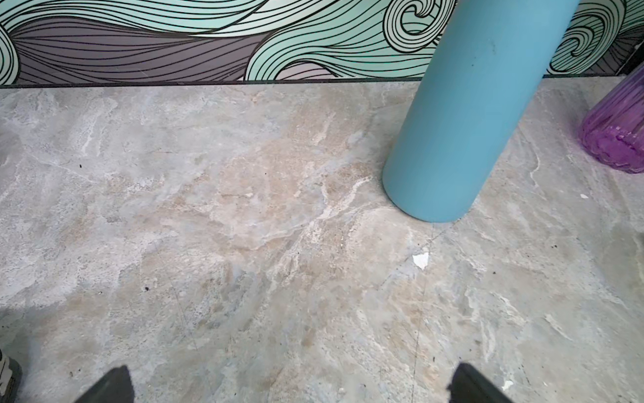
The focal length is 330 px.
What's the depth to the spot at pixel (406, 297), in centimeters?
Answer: Around 32.2 cm
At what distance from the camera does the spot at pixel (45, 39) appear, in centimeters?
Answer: Around 42.6 cm
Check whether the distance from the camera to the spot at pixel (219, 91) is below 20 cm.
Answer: No
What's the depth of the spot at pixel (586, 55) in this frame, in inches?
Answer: Around 26.2 in
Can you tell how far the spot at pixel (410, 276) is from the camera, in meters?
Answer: Around 0.335 m
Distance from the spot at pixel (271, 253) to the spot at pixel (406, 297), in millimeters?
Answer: Around 132 mm
